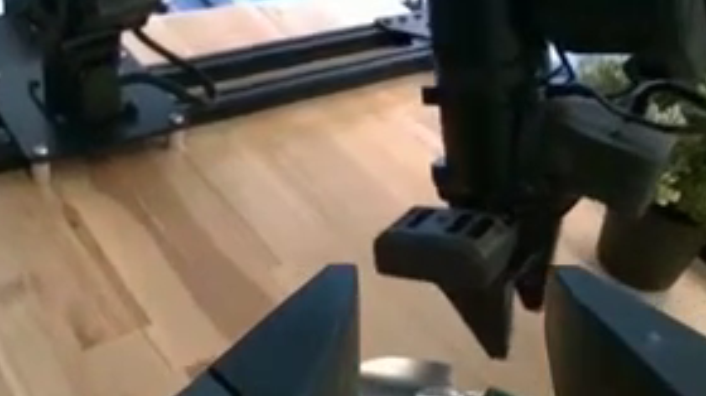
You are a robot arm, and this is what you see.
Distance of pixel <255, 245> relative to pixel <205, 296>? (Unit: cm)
Around 6.0 centimetres.
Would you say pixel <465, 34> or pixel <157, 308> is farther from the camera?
The more distant is pixel <157, 308>.
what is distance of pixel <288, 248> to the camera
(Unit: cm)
I'd say 59.1 centimetres.
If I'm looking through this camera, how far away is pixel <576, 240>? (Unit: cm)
The camera is 64.9 centimetres from pixel <576, 240>.
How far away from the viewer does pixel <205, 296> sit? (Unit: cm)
Depth: 54.1 centimetres.
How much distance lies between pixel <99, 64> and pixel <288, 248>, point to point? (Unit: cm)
~19.5 centimetres
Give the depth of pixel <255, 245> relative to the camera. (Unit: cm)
Looks like 58.5 centimetres.
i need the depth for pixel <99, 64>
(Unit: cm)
It's roughly 60.5 centimetres from the lens.
